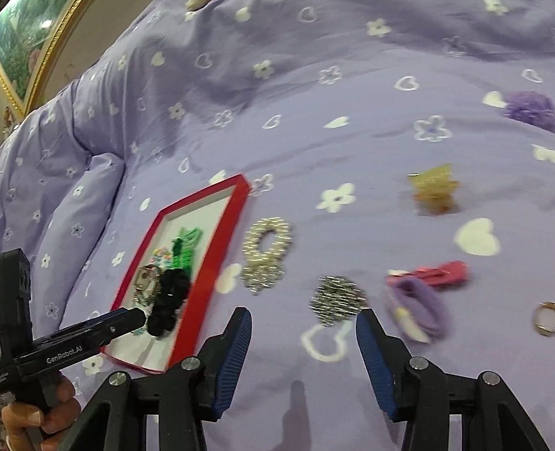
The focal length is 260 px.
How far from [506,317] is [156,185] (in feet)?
2.254

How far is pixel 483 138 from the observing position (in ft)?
0.672

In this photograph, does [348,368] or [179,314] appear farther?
[179,314]

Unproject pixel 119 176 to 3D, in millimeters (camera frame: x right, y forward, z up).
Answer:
(-531, 747, 173)

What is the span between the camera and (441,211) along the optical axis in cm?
18.9

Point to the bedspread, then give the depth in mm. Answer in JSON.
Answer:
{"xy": [380, 63], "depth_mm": 373}

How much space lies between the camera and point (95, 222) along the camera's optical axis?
656 millimetres

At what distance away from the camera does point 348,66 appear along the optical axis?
405 millimetres

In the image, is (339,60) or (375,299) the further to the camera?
(339,60)

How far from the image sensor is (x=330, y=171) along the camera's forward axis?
300 millimetres

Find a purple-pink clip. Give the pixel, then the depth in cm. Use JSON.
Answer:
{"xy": [422, 303], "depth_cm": 13.9}

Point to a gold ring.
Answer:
(549, 317)

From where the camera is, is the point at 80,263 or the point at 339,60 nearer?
the point at 339,60

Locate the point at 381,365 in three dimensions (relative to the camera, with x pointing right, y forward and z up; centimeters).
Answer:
(3.6, 7.6, -4.9)

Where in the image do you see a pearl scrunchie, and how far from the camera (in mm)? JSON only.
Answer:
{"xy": [265, 252], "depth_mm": 267}

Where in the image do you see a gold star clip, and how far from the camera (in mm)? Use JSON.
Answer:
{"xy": [435, 190], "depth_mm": 182}

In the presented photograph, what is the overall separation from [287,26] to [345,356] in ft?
1.856

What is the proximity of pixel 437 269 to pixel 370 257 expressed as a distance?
58 millimetres

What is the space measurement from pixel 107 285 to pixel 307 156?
1.524 feet

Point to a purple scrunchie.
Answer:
[532, 111]

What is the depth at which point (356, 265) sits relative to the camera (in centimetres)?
20.1

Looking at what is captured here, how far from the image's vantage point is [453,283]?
145 millimetres

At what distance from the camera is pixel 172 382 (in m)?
0.065
